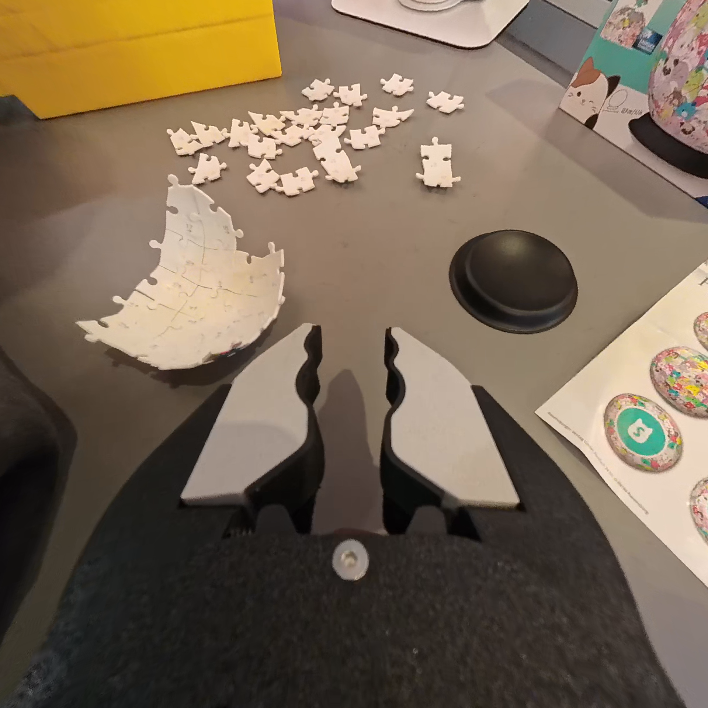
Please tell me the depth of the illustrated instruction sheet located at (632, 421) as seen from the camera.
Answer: 180 mm
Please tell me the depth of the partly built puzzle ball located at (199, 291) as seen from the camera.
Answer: 219 mm
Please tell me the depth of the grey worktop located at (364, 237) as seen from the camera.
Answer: 245 mm
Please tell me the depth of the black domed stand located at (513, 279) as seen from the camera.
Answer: 209 mm
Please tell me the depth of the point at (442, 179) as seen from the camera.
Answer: 261 mm
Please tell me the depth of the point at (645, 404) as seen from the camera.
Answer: 184 mm
